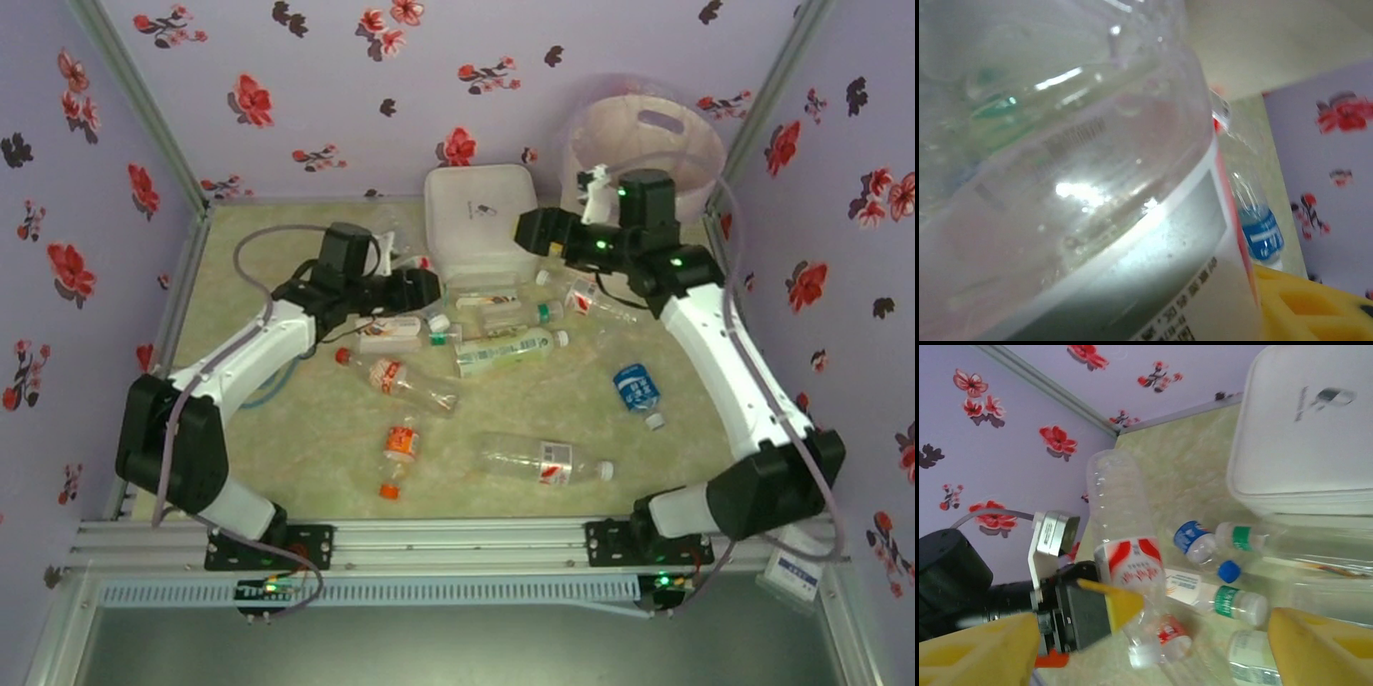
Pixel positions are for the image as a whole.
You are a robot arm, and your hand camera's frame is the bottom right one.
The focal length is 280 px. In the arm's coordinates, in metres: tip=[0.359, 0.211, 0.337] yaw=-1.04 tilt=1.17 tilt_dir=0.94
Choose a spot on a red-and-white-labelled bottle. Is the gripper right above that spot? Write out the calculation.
Red-and-white-labelled bottle: pixel (1128, 561)
Spot straight below the gripper: (1363, 666)
Error right in the picture ≈ -0.122 m
Error up in the picture ≈ 0.089 m
Picture right, in the arm's axes = (cos(yaw), sin(yaw)) = (cos(-1.04), sin(-1.04)) = (0.506, -0.862)
Picture up, in the arm's axes = (-sin(yaw), cos(yaw)) = (0.862, 0.506)
Move = error right · picture right + error up · picture up = -0.122 · (0.506, -0.862) + 0.089 · (0.862, 0.506) = (0.015, 0.150) m
New position = tip + move = (0.359, 0.211) + (0.015, 0.150) = (0.374, 0.361) m
Length of the move = √(0.015² + 0.150²) = 0.151 m
Lined up (within 0.02 m)? 0.151 ≥ 0.02, so no
